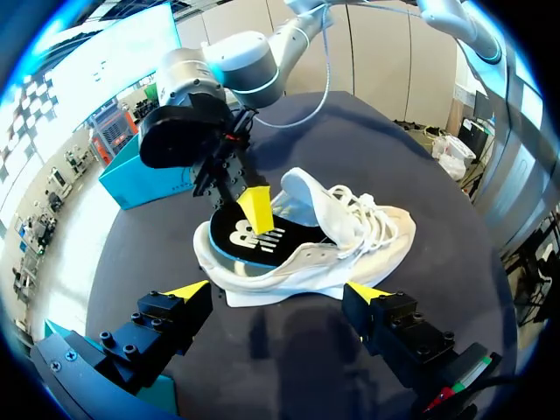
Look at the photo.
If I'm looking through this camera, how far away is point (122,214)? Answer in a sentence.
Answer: Point (122,214) lies at roughly 42.2 cm from the camera.
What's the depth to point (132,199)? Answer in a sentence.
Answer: From the viewpoint of this photo, point (132,199) is 40.7 cm away.
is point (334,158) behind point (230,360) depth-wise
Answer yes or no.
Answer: Yes.
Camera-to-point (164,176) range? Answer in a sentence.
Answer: Seen from the camera, point (164,176) lies at a depth of 37.5 cm.
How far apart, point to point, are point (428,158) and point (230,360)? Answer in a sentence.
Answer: The direct distance between point (428,158) and point (230,360) works out to 61.4 cm.
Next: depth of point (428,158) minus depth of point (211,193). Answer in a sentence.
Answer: Compared with point (211,193), point (428,158) is farther from the lens by 16.5 cm.
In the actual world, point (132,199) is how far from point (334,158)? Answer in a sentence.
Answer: Measured point to point, point (132,199) and point (334,158) are 55.4 cm apart.
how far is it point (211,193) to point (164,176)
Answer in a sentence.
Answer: From point (211,193) to point (164,176) it is 27.1 cm.
